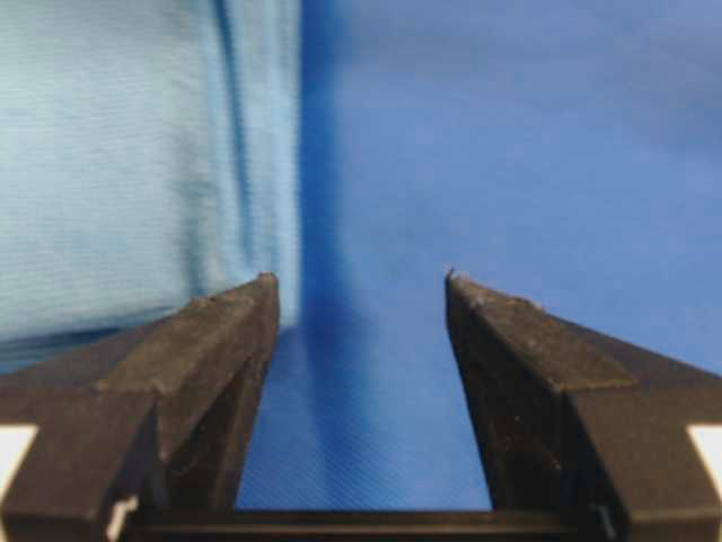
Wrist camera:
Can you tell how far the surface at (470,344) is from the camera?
around 0.142 metres
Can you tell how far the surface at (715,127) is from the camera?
around 0.231 metres
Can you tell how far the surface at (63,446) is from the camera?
around 0.080 metres
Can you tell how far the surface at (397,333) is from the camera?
around 0.200 metres
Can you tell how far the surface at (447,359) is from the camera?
around 0.199 metres
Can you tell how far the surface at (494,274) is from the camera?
around 0.209 metres
